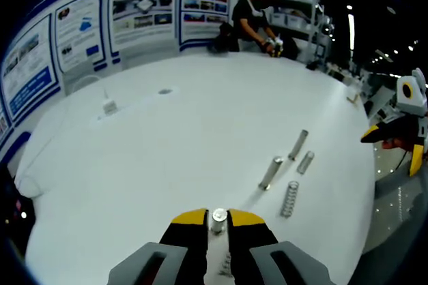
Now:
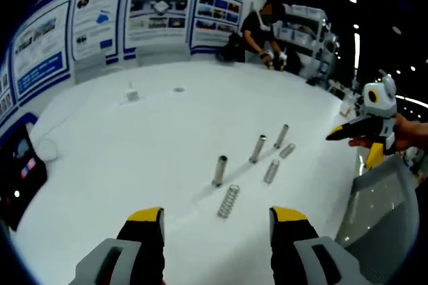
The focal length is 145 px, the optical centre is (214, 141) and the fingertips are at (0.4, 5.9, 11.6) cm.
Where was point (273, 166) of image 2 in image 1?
[291, 191]
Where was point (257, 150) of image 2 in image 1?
[269, 174]
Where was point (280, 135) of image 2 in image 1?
[297, 144]
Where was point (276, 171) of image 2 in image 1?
[296, 198]
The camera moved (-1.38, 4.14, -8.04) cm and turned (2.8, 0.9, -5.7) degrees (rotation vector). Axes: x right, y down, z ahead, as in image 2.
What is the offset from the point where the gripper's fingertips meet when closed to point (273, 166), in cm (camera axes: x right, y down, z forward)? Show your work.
Same point in image 1: (291, 191)
Lens distortion: too large to triangulate
Depth by eye: about 24.7 cm
Right of the camera: about 10.7 cm
Down from the camera: about 4.6 cm
Offset = (right, down, depth) - fingertips = (10.7, 4.6, 24.7) - (0.4, 5.9, 11.6) = (10.3, -1.3, 13.1) cm
Between the fingers? no
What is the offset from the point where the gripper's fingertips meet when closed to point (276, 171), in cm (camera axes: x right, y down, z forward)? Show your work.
Same point in image 1: (296, 198)
Lens distortion: too large to triangulate
Depth by eye: about 24.6 cm
Right of the camera: about 11.4 cm
Down from the camera: about 5.5 cm
Offset = (right, down, depth) - fingertips = (11.4, 5.5, 24.6) - (0.4, 5.9, 11.6) = (11.0, -0.4, 13.0) cm
Between the fingers? no
